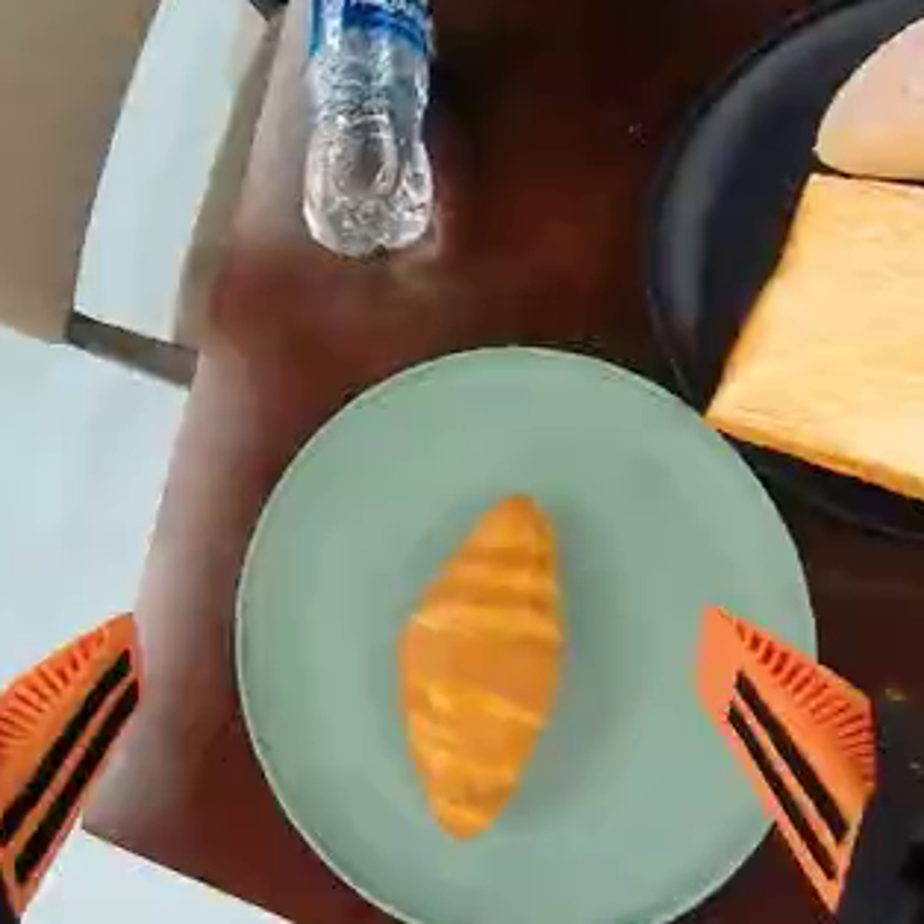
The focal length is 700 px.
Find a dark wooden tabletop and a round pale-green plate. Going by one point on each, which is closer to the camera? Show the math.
Dark wooden tabletop: at (557, 169), depth ≈ 36.5 cm
Round pale-green plate: at (657, 534), depth ≈ 30.4 cm
Depths: 30.4 < 36.5
Closer to the camera: round pale-green plate
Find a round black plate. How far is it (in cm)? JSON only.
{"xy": [719, 251], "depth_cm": 32.4}
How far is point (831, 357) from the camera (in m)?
0.269
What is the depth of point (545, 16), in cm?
38.4
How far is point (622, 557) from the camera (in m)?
0.308
